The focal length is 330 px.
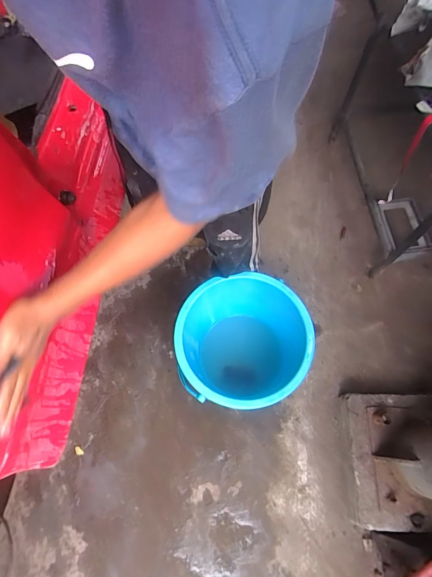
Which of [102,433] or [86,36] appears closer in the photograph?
[86,36]

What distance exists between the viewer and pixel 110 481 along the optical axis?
0.97m

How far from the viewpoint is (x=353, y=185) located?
1219 millimetres

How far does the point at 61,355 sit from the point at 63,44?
0.44 m

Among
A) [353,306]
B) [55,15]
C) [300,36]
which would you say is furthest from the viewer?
[353,306]

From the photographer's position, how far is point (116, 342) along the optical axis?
1125 millimetres

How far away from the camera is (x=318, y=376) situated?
105.4cm

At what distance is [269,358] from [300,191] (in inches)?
25.96

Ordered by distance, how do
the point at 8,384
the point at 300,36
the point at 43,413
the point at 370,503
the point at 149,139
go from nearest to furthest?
the point at 300,36, the point at 149,139, the point at 8,384, the point at 43,413, the point at 370,503

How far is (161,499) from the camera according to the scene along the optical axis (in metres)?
0.94

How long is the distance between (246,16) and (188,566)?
113.8 centimetres

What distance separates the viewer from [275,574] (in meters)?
0.87

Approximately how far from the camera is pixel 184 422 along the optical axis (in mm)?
1029

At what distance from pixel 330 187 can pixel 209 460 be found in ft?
3.47

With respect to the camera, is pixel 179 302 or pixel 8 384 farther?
pixel 179 302

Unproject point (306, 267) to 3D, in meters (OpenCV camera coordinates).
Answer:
(0.329, -0.076, 1.204)

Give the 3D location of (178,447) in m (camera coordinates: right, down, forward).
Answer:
(-0.115, 0.479, 1.000)

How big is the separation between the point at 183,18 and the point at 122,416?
1.07 m

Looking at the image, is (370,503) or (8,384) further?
(370,503)

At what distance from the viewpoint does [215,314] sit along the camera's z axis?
37.00 inches

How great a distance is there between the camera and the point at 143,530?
2.976 feet

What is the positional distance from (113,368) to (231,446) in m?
0.45

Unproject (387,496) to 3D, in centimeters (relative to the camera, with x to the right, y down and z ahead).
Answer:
(43.7, 53.1, 84.5)
